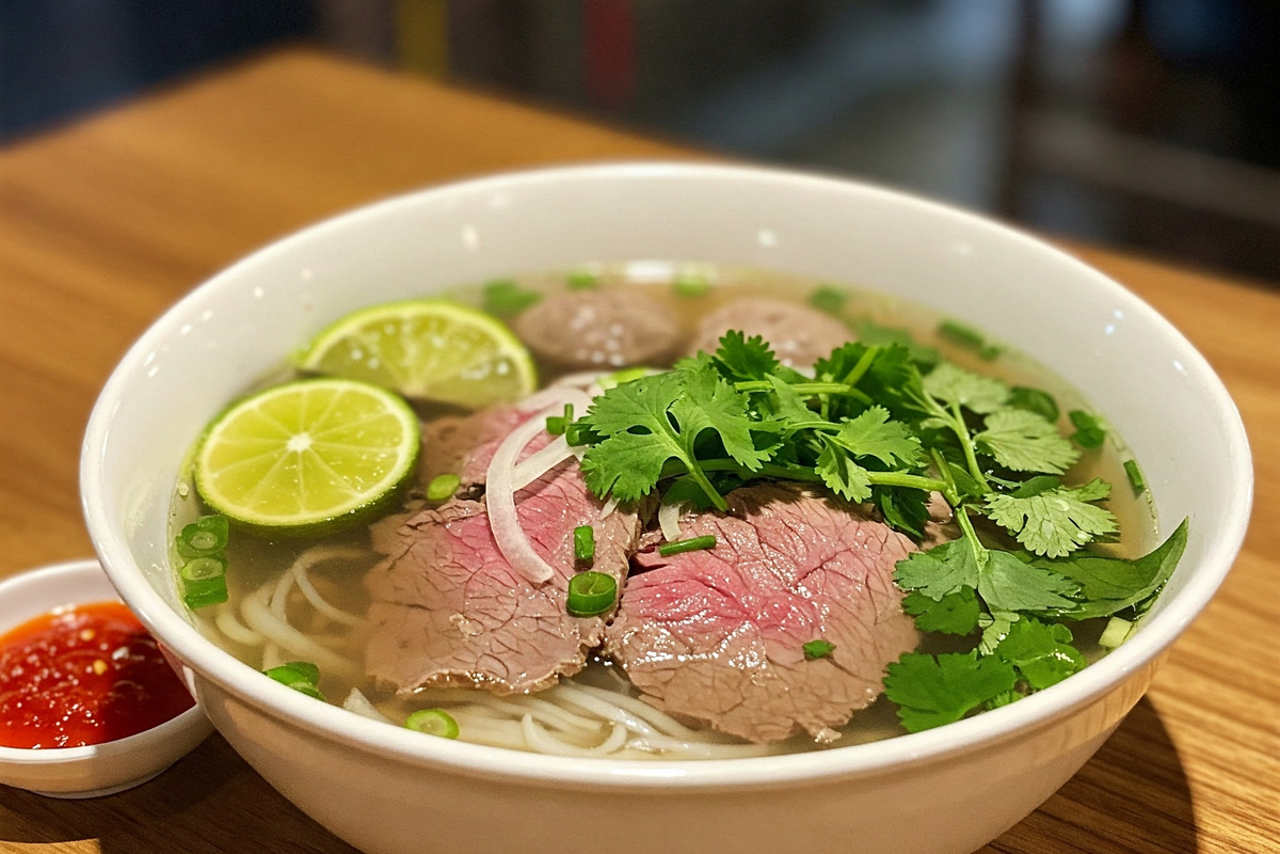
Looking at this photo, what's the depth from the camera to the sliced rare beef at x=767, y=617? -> about 13.1 in
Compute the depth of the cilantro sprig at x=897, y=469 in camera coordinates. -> about 13.7 in
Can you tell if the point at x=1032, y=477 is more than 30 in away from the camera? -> no
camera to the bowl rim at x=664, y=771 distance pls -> about 10.6 in
